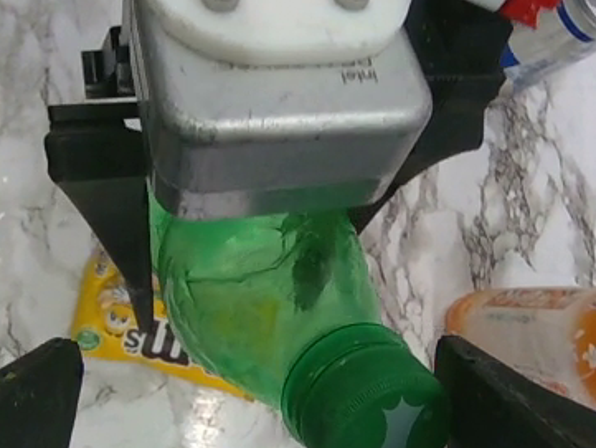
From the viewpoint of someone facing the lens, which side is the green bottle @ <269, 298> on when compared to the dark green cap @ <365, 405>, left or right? Right
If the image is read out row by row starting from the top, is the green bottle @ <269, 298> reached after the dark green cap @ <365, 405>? No
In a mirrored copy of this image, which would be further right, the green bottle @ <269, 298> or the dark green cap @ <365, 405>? The green bottle
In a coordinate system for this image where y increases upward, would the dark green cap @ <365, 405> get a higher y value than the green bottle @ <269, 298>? No
